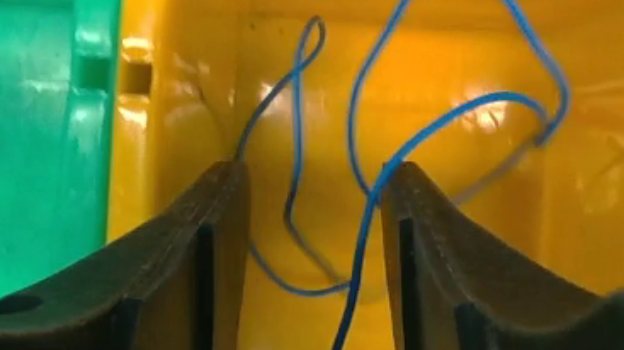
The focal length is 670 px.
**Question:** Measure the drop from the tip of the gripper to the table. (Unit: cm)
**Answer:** Around 6.4 centimeters

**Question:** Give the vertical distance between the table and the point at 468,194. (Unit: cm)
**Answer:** Around 0.0 centimeters

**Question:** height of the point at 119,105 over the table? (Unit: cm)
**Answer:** Around 7.9 centimeters

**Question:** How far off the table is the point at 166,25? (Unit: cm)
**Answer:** Around 7.7 centimeters

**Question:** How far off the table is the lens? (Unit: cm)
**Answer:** Around 21.4 centimeters

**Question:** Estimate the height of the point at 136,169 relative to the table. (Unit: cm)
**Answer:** Around 7.8 centimeters

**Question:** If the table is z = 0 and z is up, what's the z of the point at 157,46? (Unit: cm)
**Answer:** Around 7.8 centimeters

